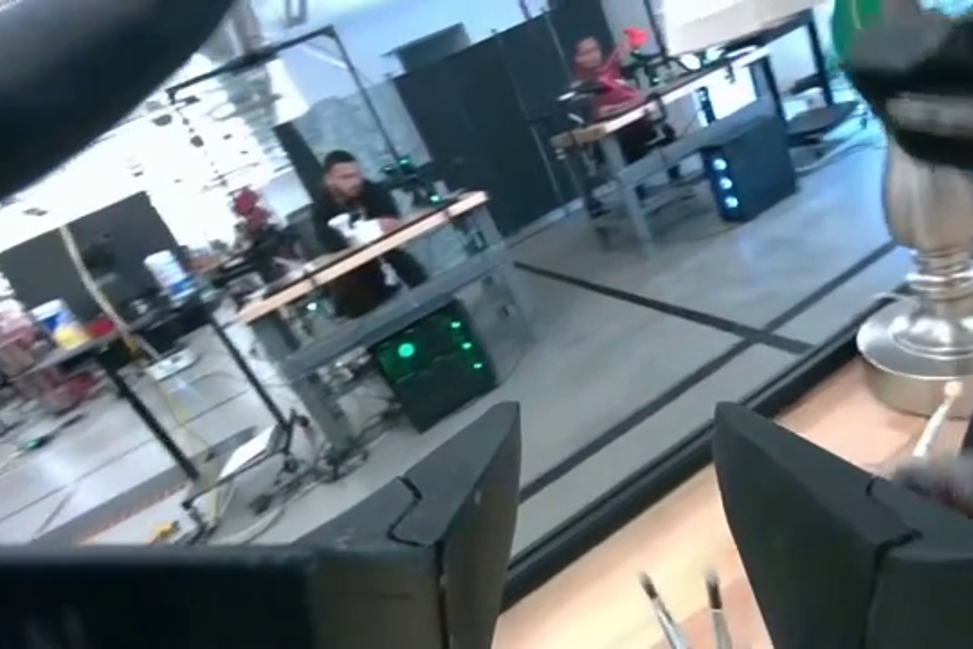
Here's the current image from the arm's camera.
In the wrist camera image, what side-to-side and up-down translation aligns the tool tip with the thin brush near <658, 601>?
In the plane at right angles to the fingers, the tool must move to align with the thin brush near <658, 601> by 4.3 centimetres right and 21.3 centimetres down.
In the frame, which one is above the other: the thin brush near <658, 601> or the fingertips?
The fingertips appear above the thin brush near <658, 601> in the frame.
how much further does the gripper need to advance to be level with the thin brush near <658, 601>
For the fingertips to be even with the thin brush near <658, 601>, the arm must advance 17.4 centimetres.
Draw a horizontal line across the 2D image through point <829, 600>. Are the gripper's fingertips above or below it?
In the 2D image, the gripper's fingertips are above point <829, 600>.
